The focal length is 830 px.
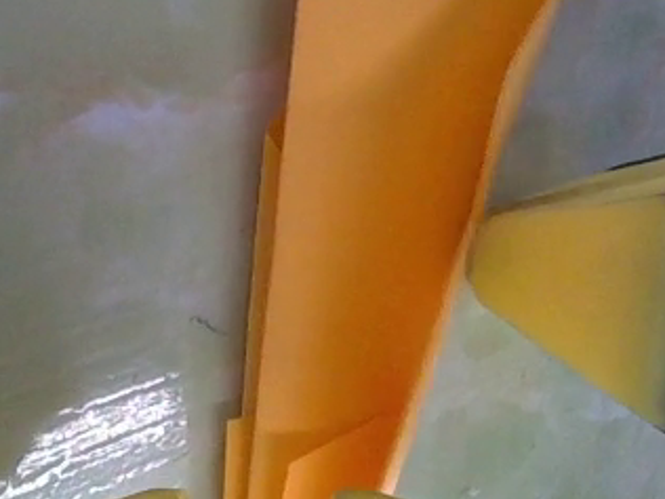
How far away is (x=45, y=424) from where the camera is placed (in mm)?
103

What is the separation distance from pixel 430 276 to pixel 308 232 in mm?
30

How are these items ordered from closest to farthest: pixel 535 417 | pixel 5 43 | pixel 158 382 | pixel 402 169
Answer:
1. pixel 5 43
2. pixel 158 382
3. pixel 402 169
4. pixel 535 417

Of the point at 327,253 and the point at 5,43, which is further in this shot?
the point at 327,253

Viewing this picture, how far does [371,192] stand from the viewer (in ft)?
0.438

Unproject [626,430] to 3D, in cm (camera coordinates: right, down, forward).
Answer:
(7.1, 4.4, 21.0)

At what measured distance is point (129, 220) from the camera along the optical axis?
107 mm

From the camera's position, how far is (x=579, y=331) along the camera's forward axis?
134 millimetres

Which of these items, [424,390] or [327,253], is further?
[424,390]

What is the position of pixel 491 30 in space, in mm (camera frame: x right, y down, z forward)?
(28, -39, 148)

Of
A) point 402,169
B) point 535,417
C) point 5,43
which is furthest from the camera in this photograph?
point 535,417

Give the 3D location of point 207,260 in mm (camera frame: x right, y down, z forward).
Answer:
(-18, 1, 117)

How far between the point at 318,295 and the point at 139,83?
0.044 meters

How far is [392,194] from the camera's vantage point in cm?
13.7

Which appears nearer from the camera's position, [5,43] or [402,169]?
[5,43]

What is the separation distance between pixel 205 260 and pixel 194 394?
0.020 metres

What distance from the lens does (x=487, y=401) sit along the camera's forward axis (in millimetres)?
169

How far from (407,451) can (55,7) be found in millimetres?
99

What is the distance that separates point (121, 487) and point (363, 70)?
71 millimetres

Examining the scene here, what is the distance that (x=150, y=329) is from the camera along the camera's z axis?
0.112 m

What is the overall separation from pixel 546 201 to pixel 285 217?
0.051 meters

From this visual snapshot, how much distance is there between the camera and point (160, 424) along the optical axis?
0.115 m

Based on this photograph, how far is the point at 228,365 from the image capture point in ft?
0.400
